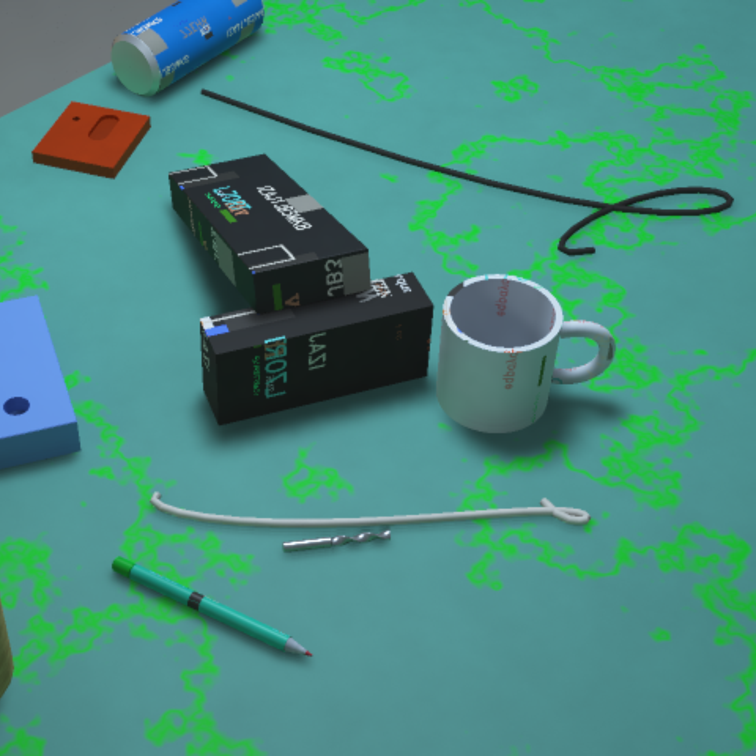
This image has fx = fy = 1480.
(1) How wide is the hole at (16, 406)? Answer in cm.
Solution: 1.6 cm.
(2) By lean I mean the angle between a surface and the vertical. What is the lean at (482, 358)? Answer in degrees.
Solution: 0°.
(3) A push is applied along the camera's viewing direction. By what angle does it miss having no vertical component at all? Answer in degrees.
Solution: 43°.
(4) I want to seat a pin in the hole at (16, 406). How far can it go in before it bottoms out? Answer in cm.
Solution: 1.1 cm.
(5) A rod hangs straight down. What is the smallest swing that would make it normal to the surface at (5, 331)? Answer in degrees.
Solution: 0°.
